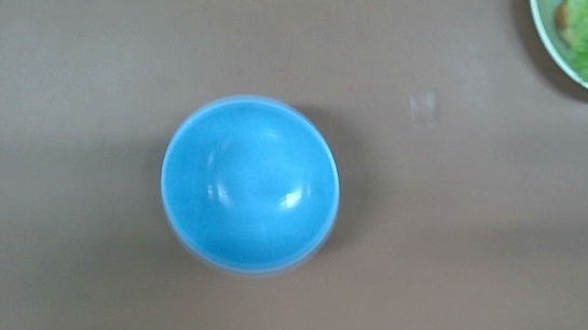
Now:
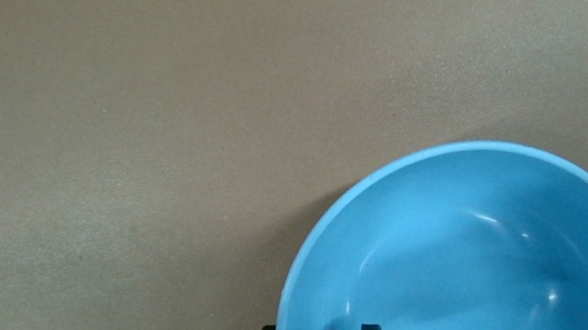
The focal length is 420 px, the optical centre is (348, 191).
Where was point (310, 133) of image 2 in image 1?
[224, 68]
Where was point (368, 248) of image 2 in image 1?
[229, 135]
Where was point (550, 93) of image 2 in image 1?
[355, 96]
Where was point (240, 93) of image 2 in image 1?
[196, 34]
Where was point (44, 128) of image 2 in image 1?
[92, 13]
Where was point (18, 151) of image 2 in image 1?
[75, 20]
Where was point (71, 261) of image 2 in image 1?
[84, 86]
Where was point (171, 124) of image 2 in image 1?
[156, 36]
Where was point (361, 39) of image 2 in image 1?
[267, 30]
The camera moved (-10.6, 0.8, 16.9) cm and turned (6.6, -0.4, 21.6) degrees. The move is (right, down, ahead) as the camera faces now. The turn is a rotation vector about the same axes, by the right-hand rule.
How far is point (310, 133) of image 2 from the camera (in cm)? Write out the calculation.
In image 1: (224, 68)
Lens distortion: small
Corrected for the turn = (224, 68) rotated by (-6.6, 0.4, -21.6) degrees = (203, 170)
Parallax in x = 203 - 310 = -107 px
Pixels from centre = 203 - 348 = -145 px
Depth = (focal length × move right - pixels from centre × move ahead) / parallax = (420 × (-10.6) - (-145) × 16.9) / (-107) = (-4452 - (-2450.5)) / (-107) = -2001.5 / (-107) = 18.7 cm
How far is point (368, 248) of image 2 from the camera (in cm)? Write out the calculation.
In image 1: (229, 135)
Lens distortion: small
Corrected for the turn = (229, 135) rotated by (-6.6, 0.4, -21.6) degrees = (229, 229)
Parallax in x = 229 - 368 = -139 px
Pixels from centre = 229 - 348 = -119 px
Depth = (focal length × move right - pixels from centre × move ahead) / parallax = (420 × (-10.6) - (-119) × 16.9) / (-139) = (-4452 - (-2011.1)) / (-139) = -2440.9 / (-139) = 17.6 cm
